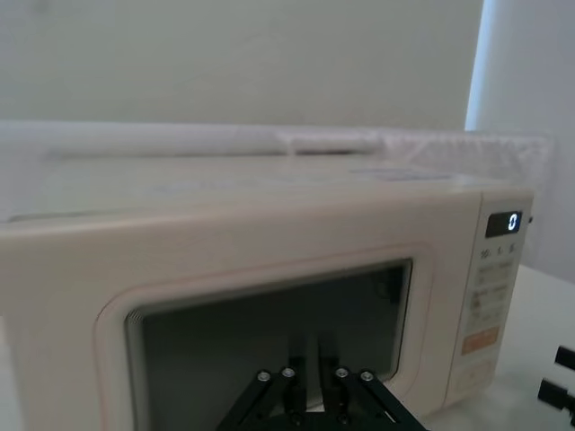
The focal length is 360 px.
If I'm looking through this camera, how far away is the surface at x=12, y=131?
Answer: 0.386 meters
I need to know: is the surface at x=200, y=47 over 0.78 meters from the camera? (Y/N)
Answer: N
What's the distance from my viewpoint to the surface at x=493, y=127?
Answer: 0.955 meters
Can you tell how far the surface at x=469, y=30 is from the camera?
Answer: 0.883 meters
Would you say the surface at x=182, y=332 or the surface at x=436, y=92 is farther from the camera?
Answer: The surface at x=436, y=92
